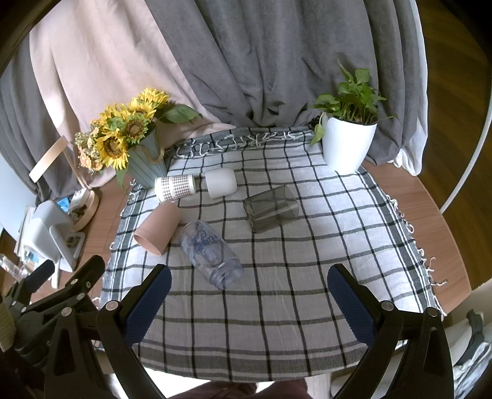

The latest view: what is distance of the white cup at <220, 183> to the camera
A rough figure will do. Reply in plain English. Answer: Approximately 41 cm.
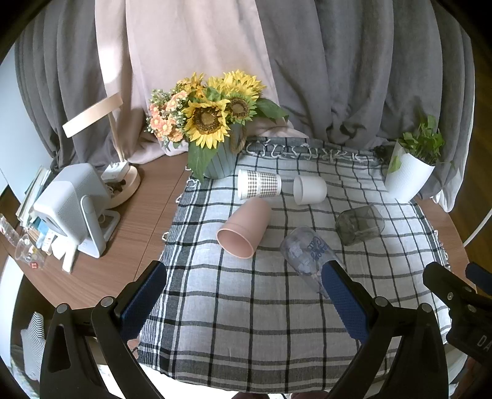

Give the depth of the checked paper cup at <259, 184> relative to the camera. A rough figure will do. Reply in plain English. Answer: I'd estimate 41 cm.
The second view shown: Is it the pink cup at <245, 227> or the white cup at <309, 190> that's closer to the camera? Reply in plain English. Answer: The pink cup is nearer.
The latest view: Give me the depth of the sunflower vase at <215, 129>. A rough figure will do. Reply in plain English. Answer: Roughly 32 cm from the viewpoint.
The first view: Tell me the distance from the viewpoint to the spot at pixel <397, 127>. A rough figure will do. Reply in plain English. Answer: It's roughly 34 cm from the lens.
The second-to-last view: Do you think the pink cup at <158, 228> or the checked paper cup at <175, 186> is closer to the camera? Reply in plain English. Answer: The pink cup is nearer the lens.
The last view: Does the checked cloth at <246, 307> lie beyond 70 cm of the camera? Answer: no
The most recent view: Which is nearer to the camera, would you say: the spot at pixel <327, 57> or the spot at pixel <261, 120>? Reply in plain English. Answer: The spot at pixel <327, 57> is nearer.
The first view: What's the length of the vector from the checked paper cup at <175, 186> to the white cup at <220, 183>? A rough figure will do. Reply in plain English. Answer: The distance is about 11 cm.
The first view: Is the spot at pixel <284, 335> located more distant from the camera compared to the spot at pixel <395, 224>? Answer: no
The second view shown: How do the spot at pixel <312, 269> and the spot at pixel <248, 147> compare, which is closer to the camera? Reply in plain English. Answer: The spot at pixel <312, 269>, it seems.
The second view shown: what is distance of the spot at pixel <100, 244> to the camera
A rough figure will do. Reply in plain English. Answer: Depth: 33 cm.
